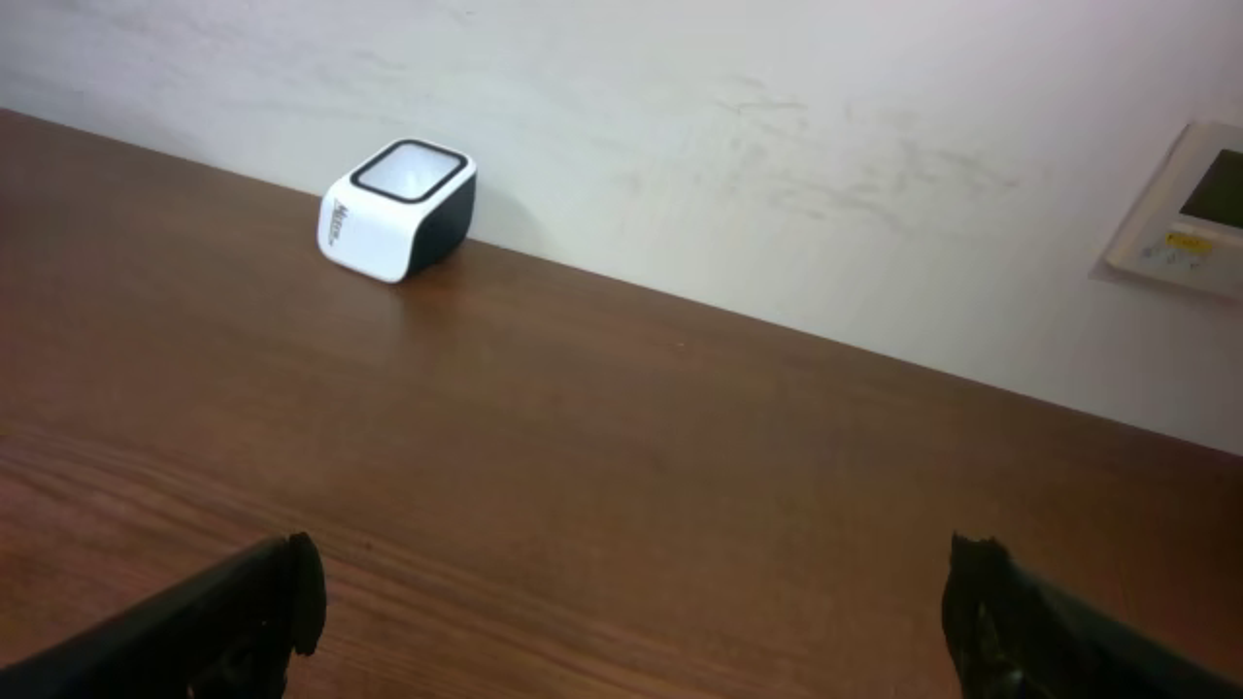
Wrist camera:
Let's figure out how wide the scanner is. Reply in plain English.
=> 0.125 m, roughly.
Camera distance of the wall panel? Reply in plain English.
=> Approximately 0.510 m.
